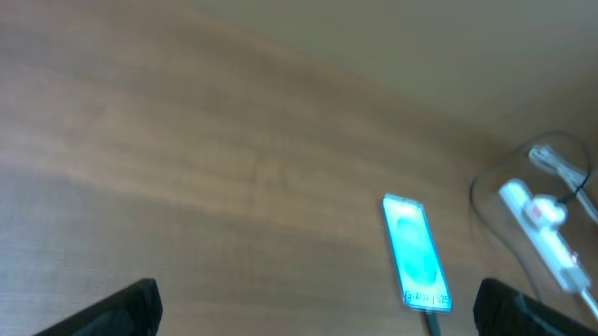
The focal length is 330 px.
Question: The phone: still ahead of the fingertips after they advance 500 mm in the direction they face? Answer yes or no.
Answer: no

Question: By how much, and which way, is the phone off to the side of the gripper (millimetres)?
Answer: About 118 mm right, I think.

